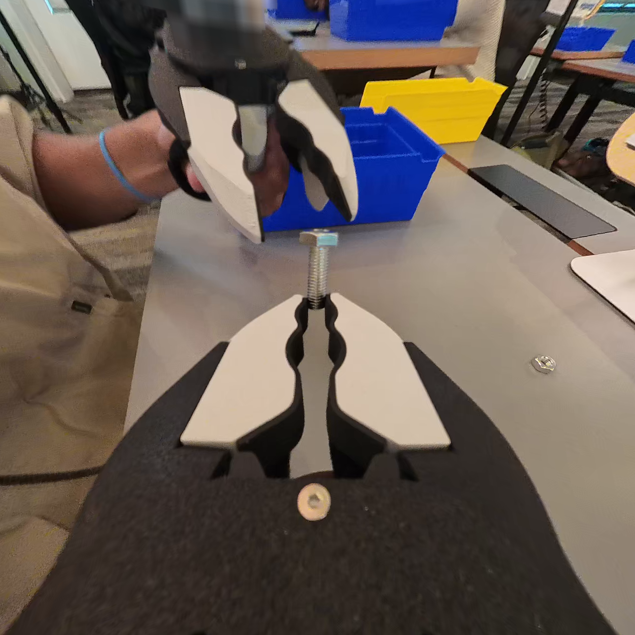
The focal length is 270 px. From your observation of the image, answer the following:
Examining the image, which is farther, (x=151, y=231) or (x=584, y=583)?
(x=151, y=231)

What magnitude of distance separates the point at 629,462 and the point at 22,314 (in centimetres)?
49.6

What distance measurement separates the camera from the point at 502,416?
0.765 feet

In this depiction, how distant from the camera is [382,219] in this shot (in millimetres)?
417

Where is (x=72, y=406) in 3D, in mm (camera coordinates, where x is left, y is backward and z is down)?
(228, -247, 83)

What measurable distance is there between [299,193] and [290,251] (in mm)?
76

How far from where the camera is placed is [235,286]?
1.080ft

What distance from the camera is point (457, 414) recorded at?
2.75 inches

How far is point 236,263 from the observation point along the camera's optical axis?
356 mm

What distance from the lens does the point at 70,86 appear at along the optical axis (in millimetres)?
3434

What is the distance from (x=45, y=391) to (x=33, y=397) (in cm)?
1.0

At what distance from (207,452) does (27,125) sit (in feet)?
1.20

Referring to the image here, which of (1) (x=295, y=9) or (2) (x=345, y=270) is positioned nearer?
(2) (x=345, y=270)

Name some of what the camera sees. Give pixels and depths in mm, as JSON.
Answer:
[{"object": "dark mat", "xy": [539, 202], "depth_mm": 470}, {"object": "silver hex bolt", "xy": [317, 264], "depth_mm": 122}, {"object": "yellow bin", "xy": [433, 106], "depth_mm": 561}]

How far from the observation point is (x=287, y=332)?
0.10 metres

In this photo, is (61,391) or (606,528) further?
(61,391)

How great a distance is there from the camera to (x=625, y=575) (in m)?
0.17

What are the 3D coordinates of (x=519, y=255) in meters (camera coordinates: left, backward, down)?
(-0.285, -0.375, -0.088)
